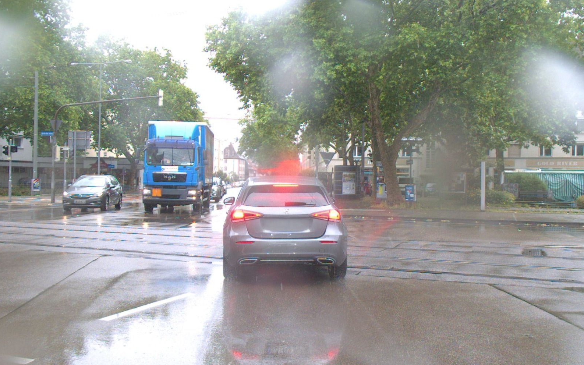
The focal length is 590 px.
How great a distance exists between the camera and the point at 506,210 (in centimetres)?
2970

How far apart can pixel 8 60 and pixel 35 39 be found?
2765 mm

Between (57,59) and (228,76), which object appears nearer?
(228,76)

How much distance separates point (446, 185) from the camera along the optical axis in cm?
3264

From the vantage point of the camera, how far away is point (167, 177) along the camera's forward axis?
80.3 ft

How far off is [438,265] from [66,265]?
20.1 ft

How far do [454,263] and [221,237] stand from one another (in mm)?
4487

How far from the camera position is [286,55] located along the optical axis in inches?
1183

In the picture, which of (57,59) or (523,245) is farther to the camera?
(57,59)

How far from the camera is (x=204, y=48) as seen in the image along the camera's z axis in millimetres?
34218

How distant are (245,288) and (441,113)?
36.4 m

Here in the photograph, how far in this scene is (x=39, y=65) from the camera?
154ft

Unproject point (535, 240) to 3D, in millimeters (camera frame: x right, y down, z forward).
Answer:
(6056, 1369, 14790)

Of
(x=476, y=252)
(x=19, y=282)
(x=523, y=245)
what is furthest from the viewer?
(x=523, y=245)

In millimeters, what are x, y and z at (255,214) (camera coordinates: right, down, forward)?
(-490, 399, 7879)

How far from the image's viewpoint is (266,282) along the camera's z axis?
778cm

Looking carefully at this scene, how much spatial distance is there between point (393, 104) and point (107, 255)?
32605mm

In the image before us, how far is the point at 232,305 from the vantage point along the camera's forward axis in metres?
7.80

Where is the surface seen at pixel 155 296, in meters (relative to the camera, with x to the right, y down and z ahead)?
(-1.70, 1.35, 7.39)

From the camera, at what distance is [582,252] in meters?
12.0

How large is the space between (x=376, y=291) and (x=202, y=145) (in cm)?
2022

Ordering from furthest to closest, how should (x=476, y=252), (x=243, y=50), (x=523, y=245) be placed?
1. (x=243, y=50)
2. (x=523, y=245)
3. (x=476, y=252)

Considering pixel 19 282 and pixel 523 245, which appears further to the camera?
pixel 523 245
